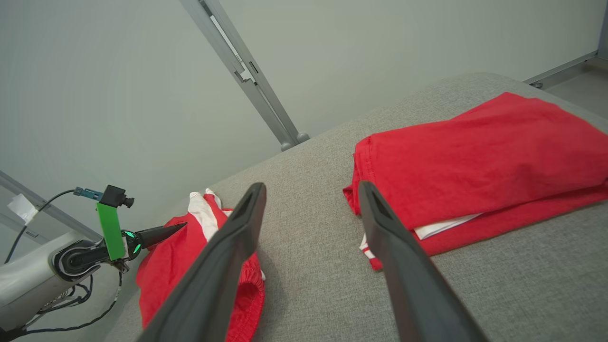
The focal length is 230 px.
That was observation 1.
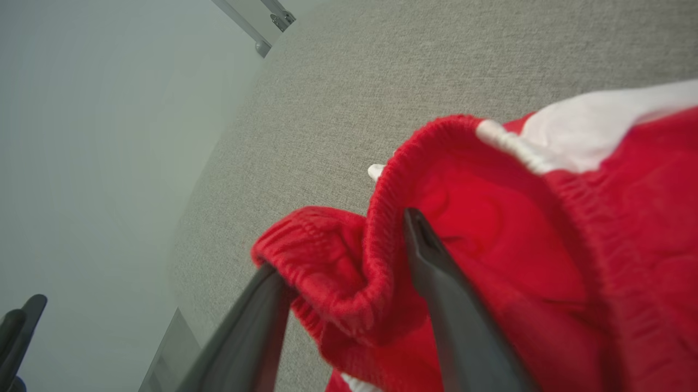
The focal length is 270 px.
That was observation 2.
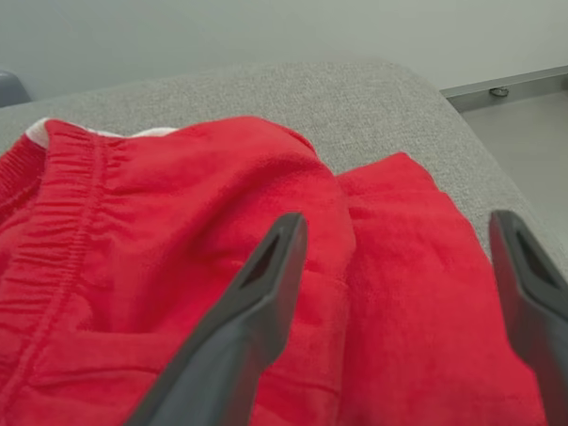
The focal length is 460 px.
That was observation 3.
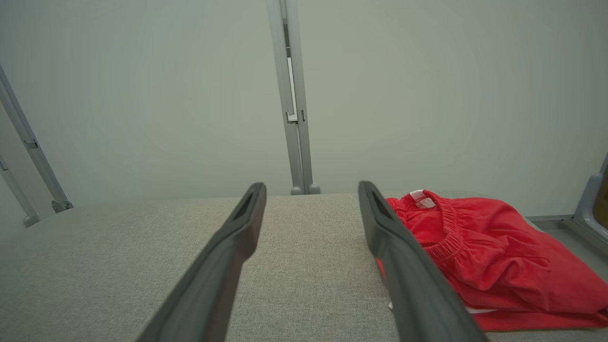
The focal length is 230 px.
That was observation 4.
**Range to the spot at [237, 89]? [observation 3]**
Approx. 310 mm

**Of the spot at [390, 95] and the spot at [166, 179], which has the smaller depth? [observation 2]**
The spot at [390, 95]

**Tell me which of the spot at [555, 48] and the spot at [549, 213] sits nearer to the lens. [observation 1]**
The spot at [549, 213]

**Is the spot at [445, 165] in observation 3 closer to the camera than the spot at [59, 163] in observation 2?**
Yes

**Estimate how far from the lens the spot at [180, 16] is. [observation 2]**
Approx. 583 mm

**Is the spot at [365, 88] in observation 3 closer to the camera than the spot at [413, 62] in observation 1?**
Yes

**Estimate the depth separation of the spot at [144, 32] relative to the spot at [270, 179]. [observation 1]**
Approx. 153 mm

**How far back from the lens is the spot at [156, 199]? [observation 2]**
Approx. 568 mm

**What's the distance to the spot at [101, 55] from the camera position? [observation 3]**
Approx. 616 mm

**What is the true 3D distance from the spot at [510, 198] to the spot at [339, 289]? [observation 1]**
Approx. 160 mm

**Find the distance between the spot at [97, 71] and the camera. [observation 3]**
Approx. 632 mm

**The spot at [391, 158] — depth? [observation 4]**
Approx. 715 mm

